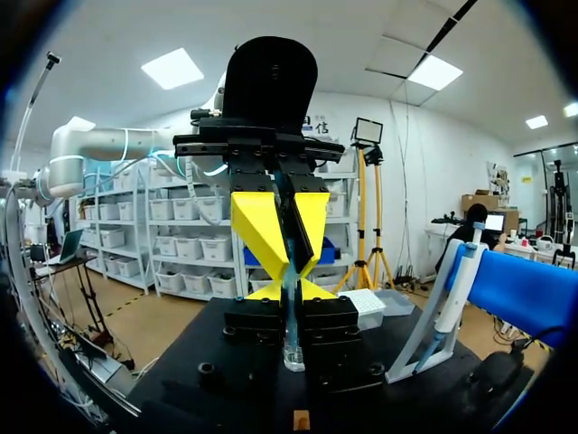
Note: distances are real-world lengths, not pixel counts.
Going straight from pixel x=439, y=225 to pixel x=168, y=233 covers 3.47 metres.
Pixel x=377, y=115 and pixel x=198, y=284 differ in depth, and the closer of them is pixel x=198, y=284.
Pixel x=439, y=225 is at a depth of 1.73 metres.
